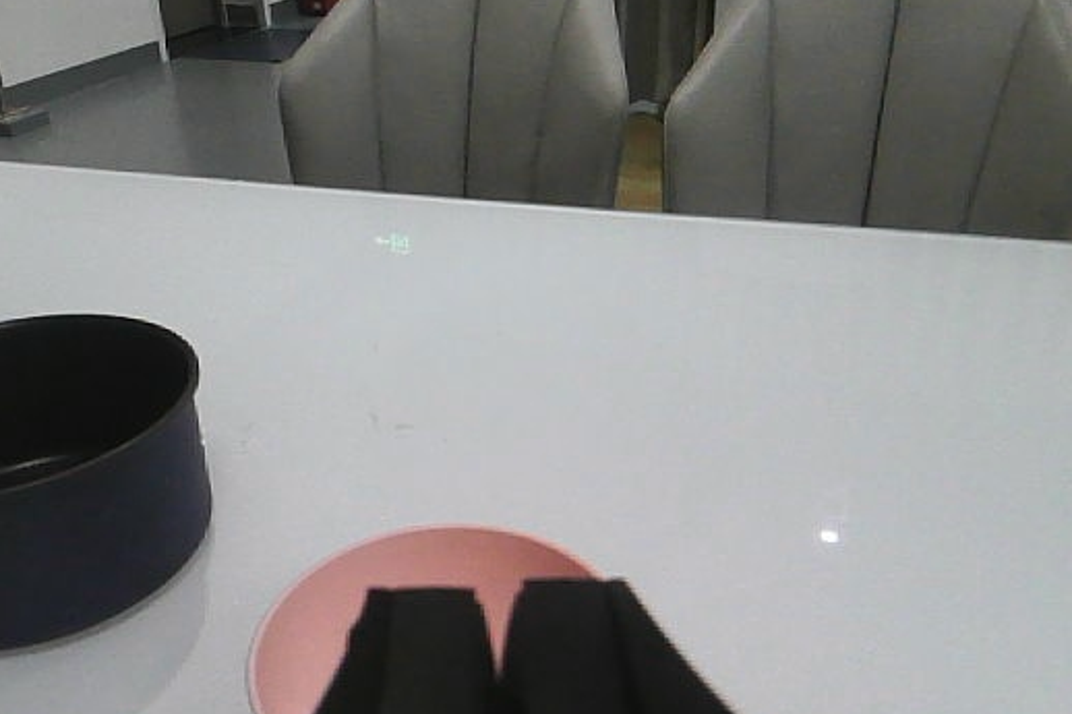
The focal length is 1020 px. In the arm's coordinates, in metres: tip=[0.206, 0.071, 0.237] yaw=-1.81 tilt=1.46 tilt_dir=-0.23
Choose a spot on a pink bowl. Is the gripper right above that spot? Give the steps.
Pink bowl: at (299, 648)
Spot straight below the gripper: (500, 661)
Gap right in the picture: about -0.082 m
Gap up in the picture: about 0.198 m
Picture right, in the arm's axes = (cos(yaw), sin(yaw)) = (cos(-1.81), sin(-1.81)) = (-0.237, -0.972)
Picture up, in the arm's axes = (-sin(yaw), cos(yaw)) = (0.972, -0.237)
Move = gap right * picture right + gap up * picture up = -0.082 * (-0.237, -0.972) + 0.198 * (0.972, -0.237) = (0.212, 0.033) m
Goal = tip + move = (0.206, 0.071) + (0.212, 0.033) = (0.418, 0.104) m
Distance to move = sqrt(0.212^2 + 0.033^2) = 0.215 m
Lined up (within 0.02 m)? 0.215 >= 0.02, so no
